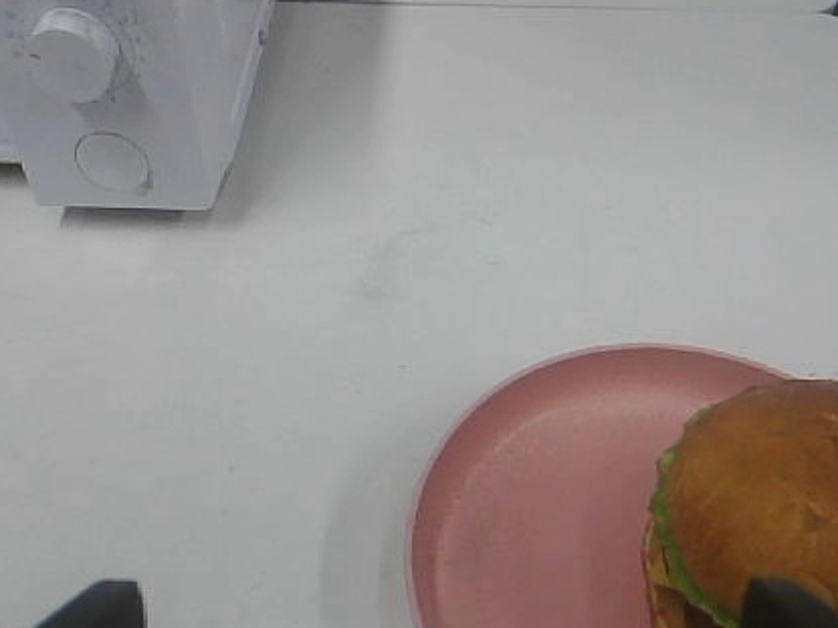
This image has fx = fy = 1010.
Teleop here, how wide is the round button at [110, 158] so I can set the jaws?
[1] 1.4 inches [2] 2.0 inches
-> 1
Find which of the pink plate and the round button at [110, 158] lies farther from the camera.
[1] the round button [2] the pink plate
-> 1
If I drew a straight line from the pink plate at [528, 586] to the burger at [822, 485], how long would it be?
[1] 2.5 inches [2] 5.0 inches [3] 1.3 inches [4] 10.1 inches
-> 2
